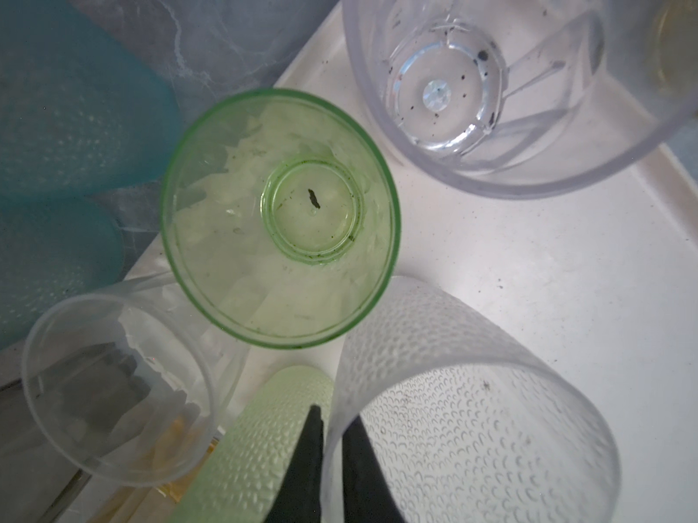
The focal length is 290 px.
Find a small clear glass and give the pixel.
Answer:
(115, 389)

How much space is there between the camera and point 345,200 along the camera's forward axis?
160 mm

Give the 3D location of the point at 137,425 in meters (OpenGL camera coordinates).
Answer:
(-0.097, -0.070, -0.131)

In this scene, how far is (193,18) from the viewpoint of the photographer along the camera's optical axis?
0.482ft

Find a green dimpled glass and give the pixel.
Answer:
(270,435)

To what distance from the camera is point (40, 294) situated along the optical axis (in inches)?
4.89

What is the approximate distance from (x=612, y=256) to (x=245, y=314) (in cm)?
18.6

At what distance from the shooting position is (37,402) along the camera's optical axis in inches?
4.18

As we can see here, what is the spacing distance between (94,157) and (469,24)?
171mm

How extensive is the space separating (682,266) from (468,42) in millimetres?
154

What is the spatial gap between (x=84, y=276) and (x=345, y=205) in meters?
0.142

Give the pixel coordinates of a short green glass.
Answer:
(281, 217)

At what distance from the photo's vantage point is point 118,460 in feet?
0.382

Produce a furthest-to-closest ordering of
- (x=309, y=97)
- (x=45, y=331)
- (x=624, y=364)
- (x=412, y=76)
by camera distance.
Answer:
1. (x=624, y=364)
2. (x=412, y=76)
3. (x=45, y=331)
4. (x=309, y=97)

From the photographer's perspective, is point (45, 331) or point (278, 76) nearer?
point (45, 331)

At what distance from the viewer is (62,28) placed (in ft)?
0.284

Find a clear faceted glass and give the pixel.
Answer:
(514, 90)

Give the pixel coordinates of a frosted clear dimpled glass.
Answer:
[469,407]

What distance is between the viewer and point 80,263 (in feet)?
0.470

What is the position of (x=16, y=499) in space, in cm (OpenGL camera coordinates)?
(-14.2, -9.5, -11.9)

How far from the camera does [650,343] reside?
0.172 m

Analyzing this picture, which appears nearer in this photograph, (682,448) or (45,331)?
(45,331)
